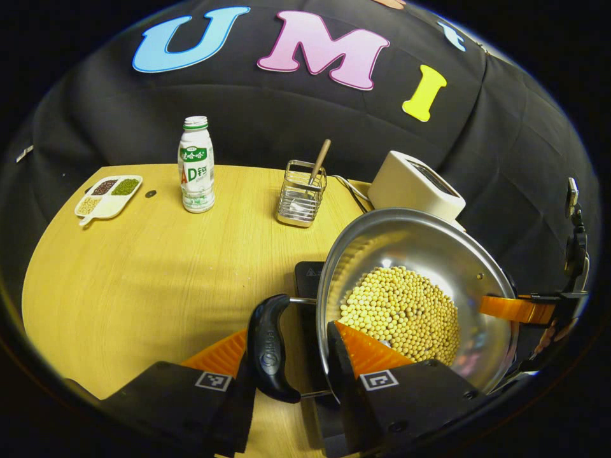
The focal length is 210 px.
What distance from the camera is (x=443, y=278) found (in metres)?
0.244

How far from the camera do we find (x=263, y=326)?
10.3 centimetres

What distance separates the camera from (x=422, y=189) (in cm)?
33.9

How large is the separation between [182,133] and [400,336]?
2.326 ft

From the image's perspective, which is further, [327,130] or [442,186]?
[327,130]

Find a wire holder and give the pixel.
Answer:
(301, 194)

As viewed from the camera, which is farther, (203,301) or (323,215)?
(323,215)

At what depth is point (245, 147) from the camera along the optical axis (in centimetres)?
56.8

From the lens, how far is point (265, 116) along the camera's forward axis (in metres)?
0.508

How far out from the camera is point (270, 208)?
417mm

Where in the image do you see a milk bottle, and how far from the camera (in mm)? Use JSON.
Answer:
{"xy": [196, 165], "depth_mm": 287}

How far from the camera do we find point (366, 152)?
682 millimetres

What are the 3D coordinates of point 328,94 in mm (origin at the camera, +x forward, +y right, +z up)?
(487, 76, 463)

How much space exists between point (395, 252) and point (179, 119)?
64.2 centimetres

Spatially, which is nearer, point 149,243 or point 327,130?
point 149,243

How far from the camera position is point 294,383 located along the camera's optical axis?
0.177 meters

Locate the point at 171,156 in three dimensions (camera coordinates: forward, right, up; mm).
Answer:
(494, -411, 262)

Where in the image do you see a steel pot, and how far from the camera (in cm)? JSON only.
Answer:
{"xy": [427, 248], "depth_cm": 24.4}

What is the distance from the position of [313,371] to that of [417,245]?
230 mm

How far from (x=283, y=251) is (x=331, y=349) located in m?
0.248

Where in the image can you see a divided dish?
(109, 195)
